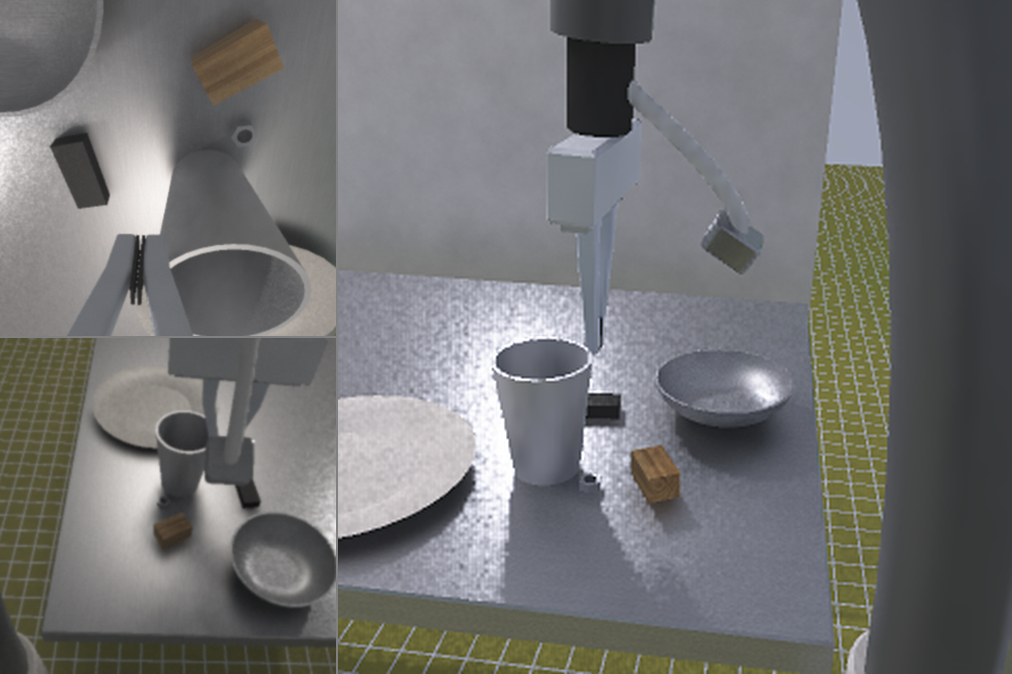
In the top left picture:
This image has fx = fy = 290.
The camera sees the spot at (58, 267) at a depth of 29.4cm.
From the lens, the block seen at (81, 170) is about 21.0cm away.
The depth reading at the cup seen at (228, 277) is 19.3cm.
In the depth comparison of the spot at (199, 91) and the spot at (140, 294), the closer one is the spot at (140, 294).
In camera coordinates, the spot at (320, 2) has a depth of 16.2cm.
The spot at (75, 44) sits 15.9cm from the camera.
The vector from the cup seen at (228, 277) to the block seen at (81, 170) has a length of 12.7cm.
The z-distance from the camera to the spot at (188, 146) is 21.4cm.
